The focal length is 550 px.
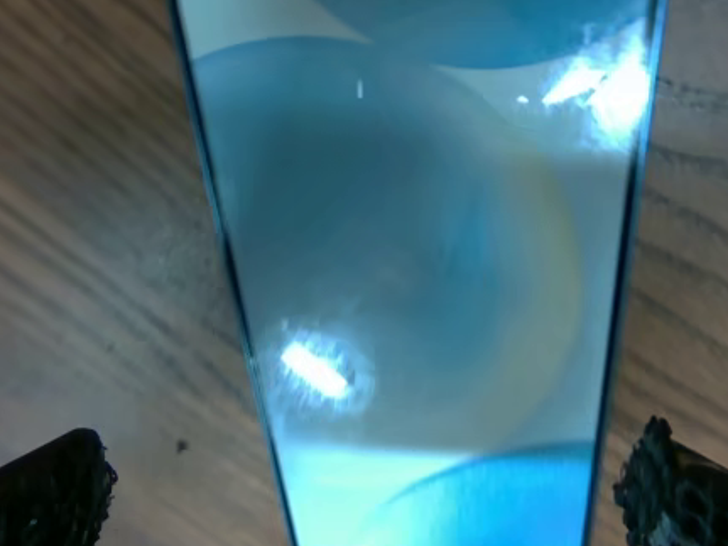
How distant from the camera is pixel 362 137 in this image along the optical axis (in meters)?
0.096

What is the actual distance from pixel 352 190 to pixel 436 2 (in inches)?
1.35

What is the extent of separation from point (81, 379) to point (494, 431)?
0.101 m

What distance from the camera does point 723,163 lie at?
0.099 metres

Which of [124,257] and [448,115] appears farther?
[124,257]

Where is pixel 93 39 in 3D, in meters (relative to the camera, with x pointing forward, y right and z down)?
(0.100, -0.049, -0.043)

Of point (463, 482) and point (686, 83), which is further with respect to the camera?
point (463, 482)

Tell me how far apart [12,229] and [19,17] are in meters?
0.044

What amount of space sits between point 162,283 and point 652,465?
0.103 metres

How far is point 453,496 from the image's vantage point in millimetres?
130

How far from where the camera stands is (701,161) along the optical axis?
99mm

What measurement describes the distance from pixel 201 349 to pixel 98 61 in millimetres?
64

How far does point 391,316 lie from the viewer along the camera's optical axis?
0.112 m

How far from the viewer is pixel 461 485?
12.9 centimetres

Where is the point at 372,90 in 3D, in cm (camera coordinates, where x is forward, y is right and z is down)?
(9.2, 0.1, -3.1)

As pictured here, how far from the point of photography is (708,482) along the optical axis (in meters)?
0.076

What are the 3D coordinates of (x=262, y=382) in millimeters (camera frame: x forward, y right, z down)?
(124, -23, 25)

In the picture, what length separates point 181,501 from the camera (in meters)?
0.154

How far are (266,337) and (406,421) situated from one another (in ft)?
0.120

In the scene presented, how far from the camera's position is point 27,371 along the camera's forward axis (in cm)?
13.8

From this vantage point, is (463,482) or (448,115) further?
(463,482)
